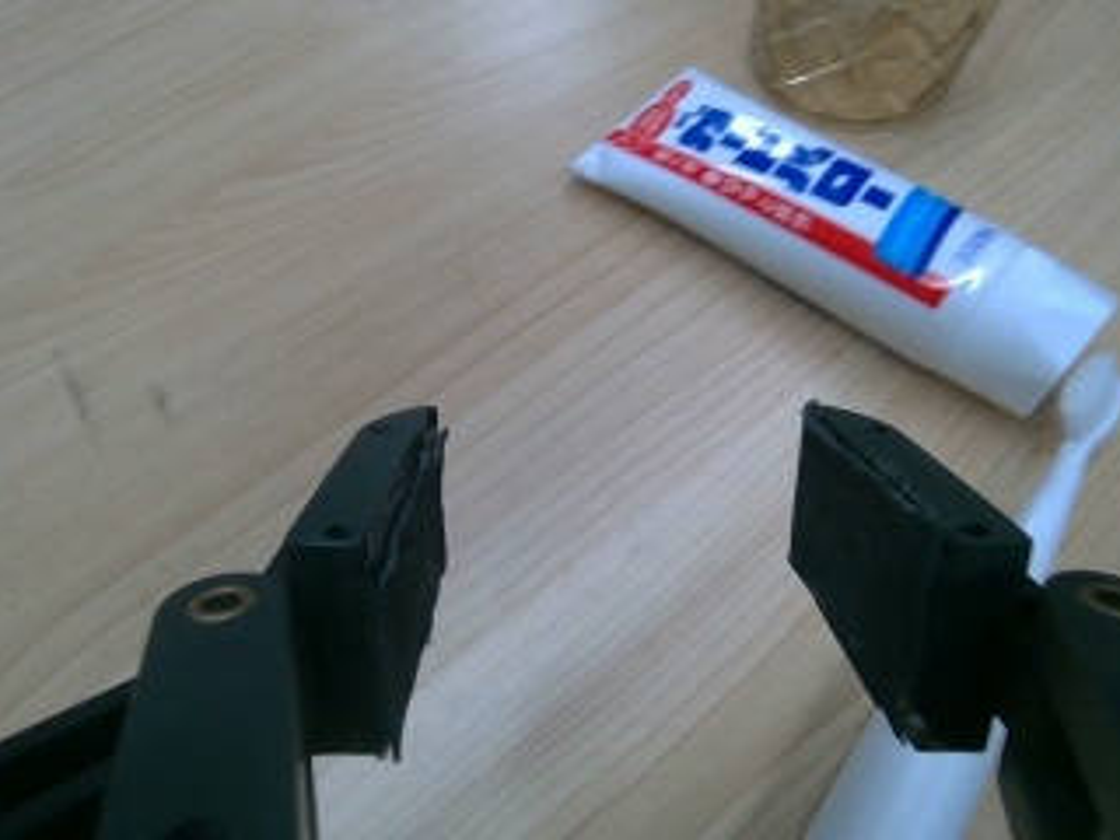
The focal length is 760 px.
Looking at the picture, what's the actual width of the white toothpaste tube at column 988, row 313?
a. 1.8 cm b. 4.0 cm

b

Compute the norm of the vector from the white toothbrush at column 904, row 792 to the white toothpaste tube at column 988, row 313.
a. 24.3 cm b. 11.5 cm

b

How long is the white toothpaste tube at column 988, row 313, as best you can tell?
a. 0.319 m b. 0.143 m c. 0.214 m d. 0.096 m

b

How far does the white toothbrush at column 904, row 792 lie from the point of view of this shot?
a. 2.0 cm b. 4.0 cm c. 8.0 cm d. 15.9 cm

d

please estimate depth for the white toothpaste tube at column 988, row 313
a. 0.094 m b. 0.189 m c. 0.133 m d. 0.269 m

b

